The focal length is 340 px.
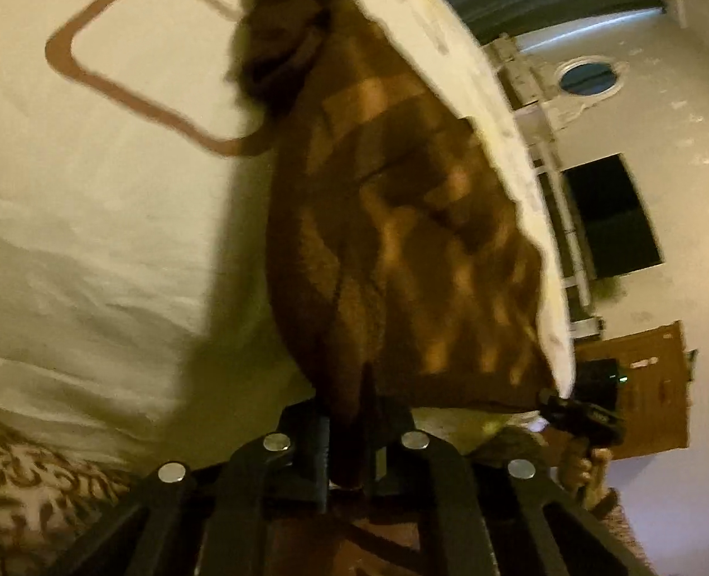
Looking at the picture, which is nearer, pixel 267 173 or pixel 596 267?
pixel 267 173

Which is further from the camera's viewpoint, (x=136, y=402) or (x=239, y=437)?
(x=239, y=437)

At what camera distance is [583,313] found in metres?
1.679

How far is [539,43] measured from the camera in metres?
2.345

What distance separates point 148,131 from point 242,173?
38mm

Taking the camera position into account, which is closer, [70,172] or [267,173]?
[70,172]

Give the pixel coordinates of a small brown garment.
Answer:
[397, 226]

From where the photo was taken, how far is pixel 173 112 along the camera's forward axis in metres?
0.092

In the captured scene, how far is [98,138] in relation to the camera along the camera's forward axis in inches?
2.77

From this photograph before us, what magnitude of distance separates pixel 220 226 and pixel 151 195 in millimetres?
25

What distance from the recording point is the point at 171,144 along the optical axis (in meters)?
0.090

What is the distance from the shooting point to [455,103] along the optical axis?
16.47 inches

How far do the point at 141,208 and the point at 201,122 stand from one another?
41mm

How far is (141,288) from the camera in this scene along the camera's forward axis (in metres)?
0.078

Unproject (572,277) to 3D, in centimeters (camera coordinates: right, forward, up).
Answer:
(127.7, 170.0, 5.6)

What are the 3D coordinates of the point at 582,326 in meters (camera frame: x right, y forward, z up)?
(1.320, 1.641, -0.223)

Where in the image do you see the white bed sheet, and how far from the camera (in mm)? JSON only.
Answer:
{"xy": [62, 226], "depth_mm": 62}

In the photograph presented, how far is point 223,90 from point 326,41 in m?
0.061

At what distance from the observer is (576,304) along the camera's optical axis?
170.5 cm
